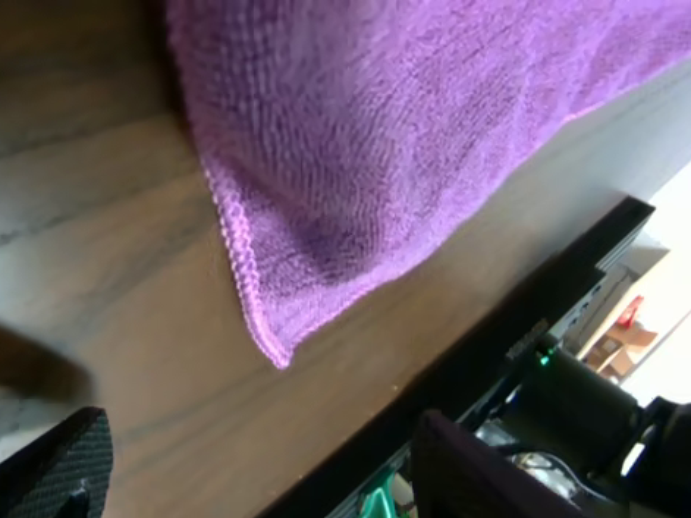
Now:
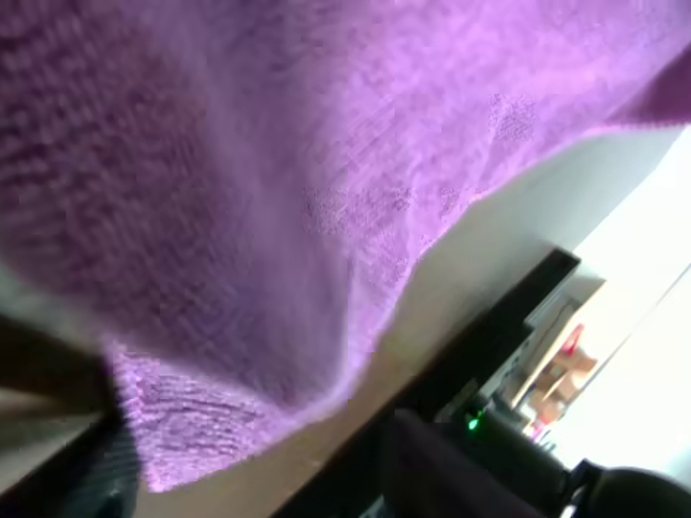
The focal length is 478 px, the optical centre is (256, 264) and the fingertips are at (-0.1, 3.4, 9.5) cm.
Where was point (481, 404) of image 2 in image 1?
[552, 343]
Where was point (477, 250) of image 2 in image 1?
[555, 184]
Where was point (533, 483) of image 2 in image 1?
[603, 417]
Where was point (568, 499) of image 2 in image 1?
[638, 437]
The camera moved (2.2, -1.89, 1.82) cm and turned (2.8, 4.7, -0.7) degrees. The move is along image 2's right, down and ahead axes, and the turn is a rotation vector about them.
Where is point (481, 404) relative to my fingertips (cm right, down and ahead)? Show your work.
Same point in image 1: (552, 343)
Lens distortion: small
Without the rotation = (552, 343) rotated by (-2.8, -4.7, 0.7) degrees = (502, 366)
Shift in y = 366 - 404 = -38 px
Pixels from centre = 366 - 264 = 102 px
Depth = (focal length × move down - pixels from centre × move ahead) / shift = (478 × (-1.89) - 102 × 1.82) / (-38) = (-903.42 - 185.64) / (-38) = -1089.06 / (-38) = 28.7 cm
Right of the camera = (x - centre x) × depth / focal length = (481 - 256) × 28.7 / 478 = 13.5 cm
Down from the camera = (y - centre y) × depth / focal length = (404 - 264) × 28.7 / 478 = 8.4 cm
From the fingertips = (right, down, depth) - fingertips = (13.5, 8.4, 28.7) - (-0.1, 3.4, 9.5) = (13.6, 5.0, 19.2) cm
Is that point where the fingertips would close? no
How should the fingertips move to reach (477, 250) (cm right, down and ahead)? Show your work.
Same point in image 1: (555, 184)
Lens distortion: small
Without the rotation = (555, 184) rotated by (-2.8, -4.7, 0.7) degrees = (502, 214)
Shift in y = 214 - 250 = -36 px
Pixels from centre = 214 - 264 = -50 px
Depth = (focal length × move down - pixels from centre × move ahead) / shift = (478 × (-1.89) - (-50) × 1.82) / (-36) = (-903.42 - (-91)) / (-36) = -812.42 / (-36) = 22.6 cm
Right of the camera = (x - centre x) × depth / focal length = (477 - 256) × 22.6 / 478 = 10.4 cm
Down from the camera = (y - centre y) × depth / focal length = (250 - 264) × 22.6 / 478 = -0.7 cm
From the fingertips = (right, down, depth) - fingertips = (10.4, -0.7, 22.6) - (-0.1, 3.4, 9.5) = (10.5, -4.1, 13.1) cm
Is that point where the fingertips would close? no
